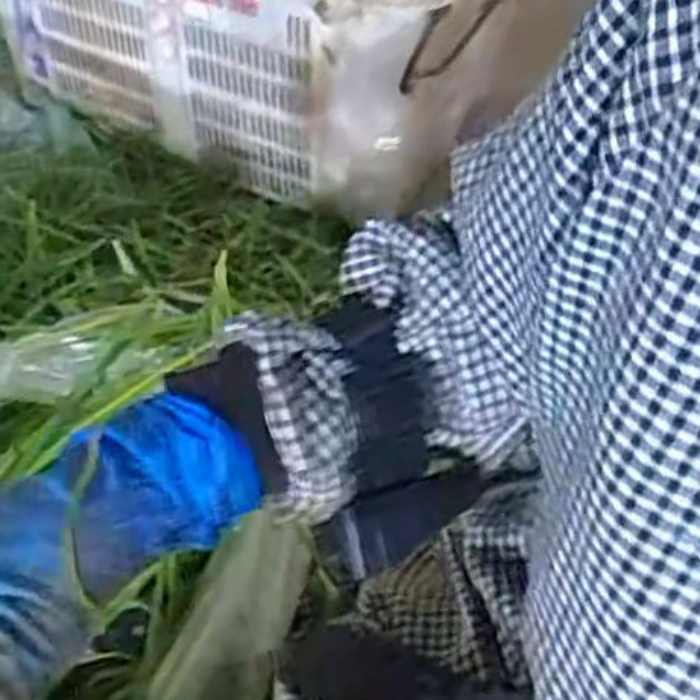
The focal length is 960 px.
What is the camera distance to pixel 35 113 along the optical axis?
1292mm

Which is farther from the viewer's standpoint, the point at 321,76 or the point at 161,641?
the point at 321,76

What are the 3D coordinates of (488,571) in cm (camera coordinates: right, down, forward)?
(6.0, 9.6, 43.7)

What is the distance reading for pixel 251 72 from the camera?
1.10m

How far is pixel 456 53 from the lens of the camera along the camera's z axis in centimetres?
108.8

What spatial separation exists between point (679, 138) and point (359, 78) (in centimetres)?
82.2

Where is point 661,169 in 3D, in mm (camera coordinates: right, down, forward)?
(76, -45, 241)

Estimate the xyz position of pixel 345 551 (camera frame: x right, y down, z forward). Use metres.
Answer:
(-0.002, 0.079, 0.387)

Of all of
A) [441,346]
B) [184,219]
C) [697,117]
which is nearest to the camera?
[697,117]

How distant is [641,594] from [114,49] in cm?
108.9

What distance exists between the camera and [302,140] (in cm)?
112.4

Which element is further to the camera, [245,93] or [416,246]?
[245,93]

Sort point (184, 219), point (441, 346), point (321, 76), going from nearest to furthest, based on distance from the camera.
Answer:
point (441, 346) < point (321, 76) < point (184, 219)

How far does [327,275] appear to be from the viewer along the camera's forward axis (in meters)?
1.08

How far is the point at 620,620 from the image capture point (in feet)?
0.90

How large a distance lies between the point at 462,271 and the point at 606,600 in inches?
5.29

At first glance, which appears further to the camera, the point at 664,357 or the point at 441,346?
the point at 441,346

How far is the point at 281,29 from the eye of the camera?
102.5 cm

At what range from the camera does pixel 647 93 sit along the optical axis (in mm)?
243

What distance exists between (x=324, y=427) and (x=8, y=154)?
104.3 cm

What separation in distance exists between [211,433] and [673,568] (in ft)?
0.50

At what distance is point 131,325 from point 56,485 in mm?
421

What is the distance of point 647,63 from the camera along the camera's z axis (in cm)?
24.0
